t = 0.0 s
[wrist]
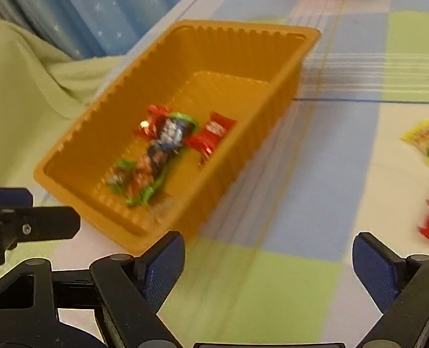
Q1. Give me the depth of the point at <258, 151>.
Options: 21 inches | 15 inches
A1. 15 inches

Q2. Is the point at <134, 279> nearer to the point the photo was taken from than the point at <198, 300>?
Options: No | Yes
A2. Yes

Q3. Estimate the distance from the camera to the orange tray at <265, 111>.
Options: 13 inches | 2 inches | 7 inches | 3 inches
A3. 13 inches

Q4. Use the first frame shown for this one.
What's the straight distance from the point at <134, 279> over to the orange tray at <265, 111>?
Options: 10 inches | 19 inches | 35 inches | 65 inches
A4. 10 inches

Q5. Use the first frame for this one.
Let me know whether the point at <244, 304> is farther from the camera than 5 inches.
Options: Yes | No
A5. Yes

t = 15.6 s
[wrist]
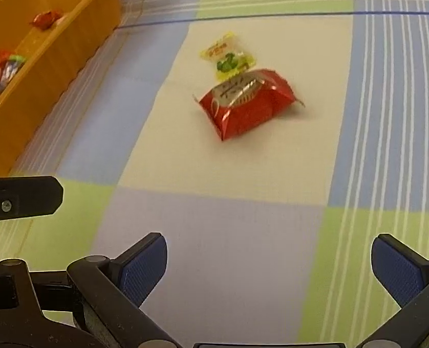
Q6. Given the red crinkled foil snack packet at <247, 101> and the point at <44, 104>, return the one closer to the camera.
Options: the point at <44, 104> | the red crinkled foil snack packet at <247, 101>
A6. the red crinkled foil snack packet at <247, 101>

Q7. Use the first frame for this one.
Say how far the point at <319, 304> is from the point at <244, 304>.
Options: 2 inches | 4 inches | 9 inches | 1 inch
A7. 2 inches

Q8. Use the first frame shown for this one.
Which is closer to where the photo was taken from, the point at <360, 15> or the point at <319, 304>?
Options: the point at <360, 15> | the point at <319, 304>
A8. the point at <319, 304>

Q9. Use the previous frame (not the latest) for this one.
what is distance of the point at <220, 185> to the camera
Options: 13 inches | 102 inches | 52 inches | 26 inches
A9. 13 inches

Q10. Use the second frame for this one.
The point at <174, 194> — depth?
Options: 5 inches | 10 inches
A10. 10 inches

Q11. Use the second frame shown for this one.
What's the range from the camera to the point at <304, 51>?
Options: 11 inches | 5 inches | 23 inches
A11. 11 inches

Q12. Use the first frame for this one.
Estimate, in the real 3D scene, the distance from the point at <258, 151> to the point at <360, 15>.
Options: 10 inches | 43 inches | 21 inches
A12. 10 inches

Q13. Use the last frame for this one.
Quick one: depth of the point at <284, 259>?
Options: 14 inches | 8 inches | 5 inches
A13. 8 inches

